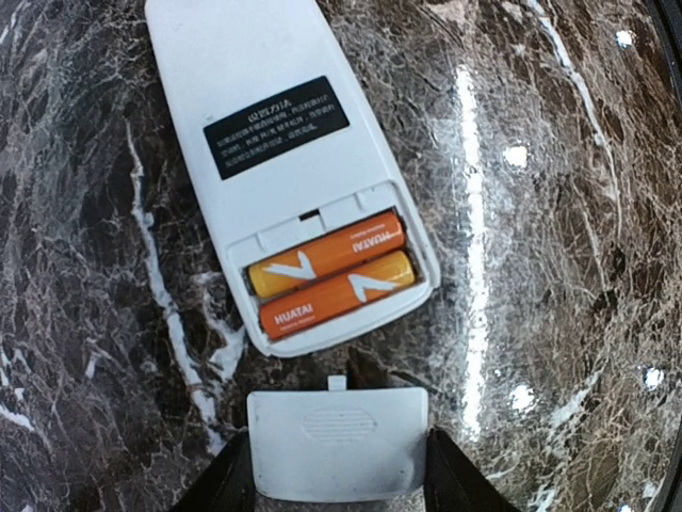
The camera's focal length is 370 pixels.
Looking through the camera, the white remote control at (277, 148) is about 9.2 cm away.
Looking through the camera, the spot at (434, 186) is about 11.0 cm away.
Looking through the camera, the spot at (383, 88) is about 11.0 cm away.
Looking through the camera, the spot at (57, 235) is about 10.9 cm away.
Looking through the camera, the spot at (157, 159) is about 11.0 cm away.
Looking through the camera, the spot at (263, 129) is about 9.2 cm away.
